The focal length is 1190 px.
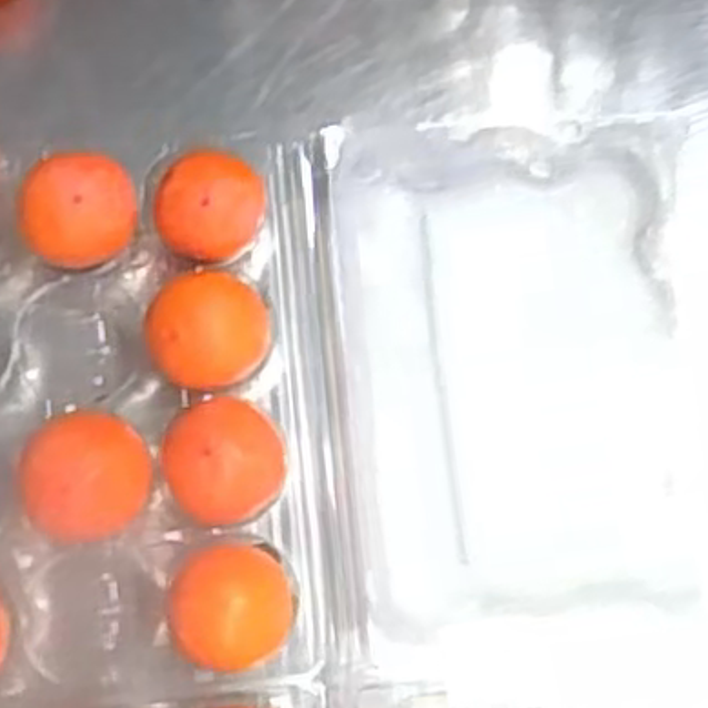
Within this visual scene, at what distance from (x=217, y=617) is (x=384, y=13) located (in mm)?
244

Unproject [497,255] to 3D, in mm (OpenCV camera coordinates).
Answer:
(56, -38, 460)

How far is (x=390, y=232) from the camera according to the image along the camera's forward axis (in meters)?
0.451

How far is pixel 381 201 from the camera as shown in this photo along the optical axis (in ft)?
1.473

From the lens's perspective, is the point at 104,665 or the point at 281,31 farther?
the point at 281,31

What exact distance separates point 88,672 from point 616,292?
238mm

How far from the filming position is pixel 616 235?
46.2 centimetres

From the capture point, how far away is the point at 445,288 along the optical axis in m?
0.458

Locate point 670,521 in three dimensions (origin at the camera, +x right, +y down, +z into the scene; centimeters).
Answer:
(11.8, 6.2, 45.1)

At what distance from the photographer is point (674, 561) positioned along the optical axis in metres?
0.447

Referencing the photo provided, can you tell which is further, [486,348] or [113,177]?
[486,348]

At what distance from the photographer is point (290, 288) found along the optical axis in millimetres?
454

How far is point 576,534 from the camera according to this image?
0.450 meters

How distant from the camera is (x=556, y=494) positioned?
1.486 ft

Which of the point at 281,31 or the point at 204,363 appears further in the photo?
the point at 281,31

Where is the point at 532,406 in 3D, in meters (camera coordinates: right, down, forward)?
(0.068, 0.020, 0.458)

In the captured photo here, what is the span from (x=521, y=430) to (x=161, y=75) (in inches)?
7.75

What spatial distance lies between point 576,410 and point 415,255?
0.279 feet

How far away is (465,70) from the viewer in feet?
1.542

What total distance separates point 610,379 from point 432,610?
11.2 cm
